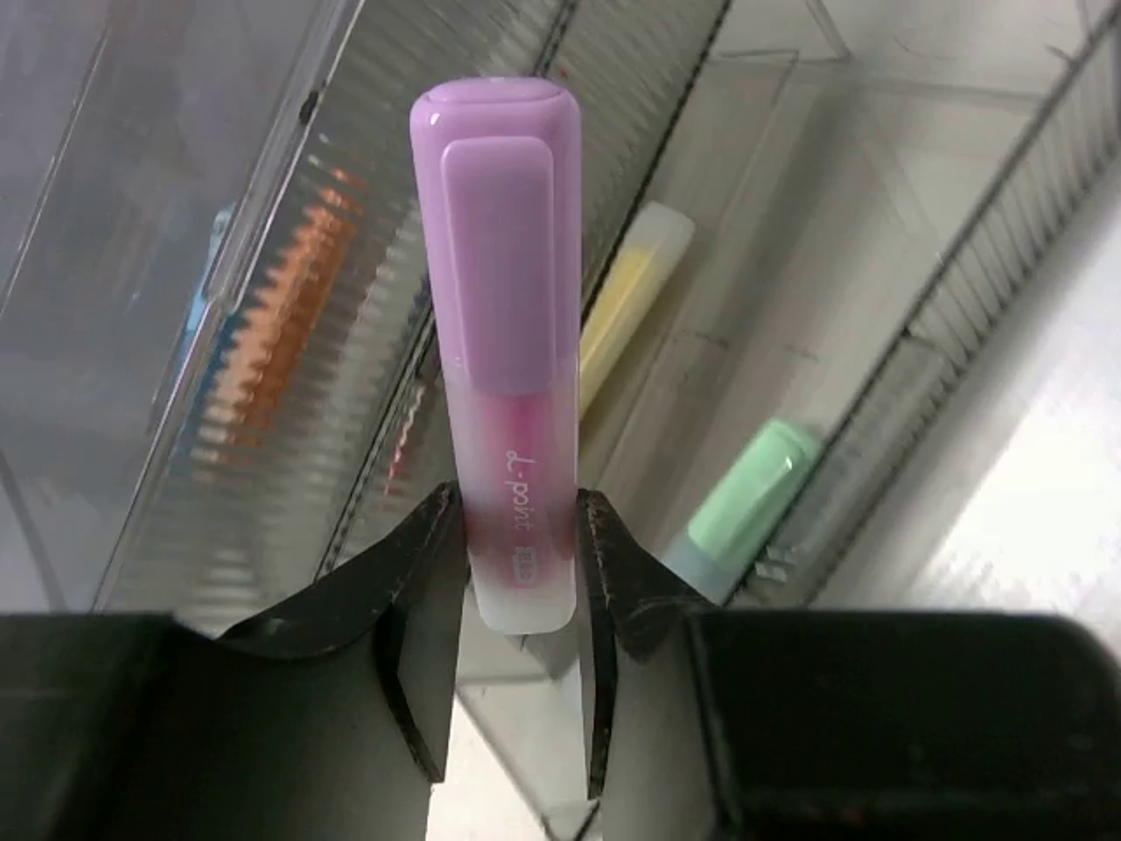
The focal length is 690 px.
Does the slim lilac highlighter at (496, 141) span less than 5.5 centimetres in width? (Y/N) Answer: Y
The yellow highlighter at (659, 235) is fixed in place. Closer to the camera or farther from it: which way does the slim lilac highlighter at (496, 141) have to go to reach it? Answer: farther
